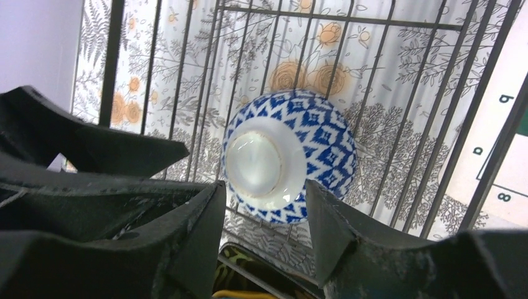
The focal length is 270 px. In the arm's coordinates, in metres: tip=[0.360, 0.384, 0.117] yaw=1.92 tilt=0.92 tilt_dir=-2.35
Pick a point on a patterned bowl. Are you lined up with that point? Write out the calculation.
Patterned bowl: pixel (288, 144)
Spot straight below the gripper: (292, 176)
Offset right in the picture ≈ -0.003 m
Offset up in the picture ≈ 0.020 m
Picture right, in the arm's axes = (cos(yaw), sin(yaw)) = (cos(1.92), sin(1.92)) = (-0.342, 0.940)
Picture up, in the arm's axes = (-sin(yaw), cos(yaw)) = (-0.940, -0.342)
Move = offset right × picture right + offset up × picture up = -0.003 × (-0.342, 0.940) + 0.020 × (-0.940, -0.342) = (-0.018, -0.010) m
Goal = tip + move = (0.360, 0.384) + (-0.018, -0.010) = (0.342, 0.374) m
Length of the move = √((-0.018)² + (-0.010)²) = 0.021 m
Lined up (within 0.02 m)? 0.021 ≥ 0.02, so no
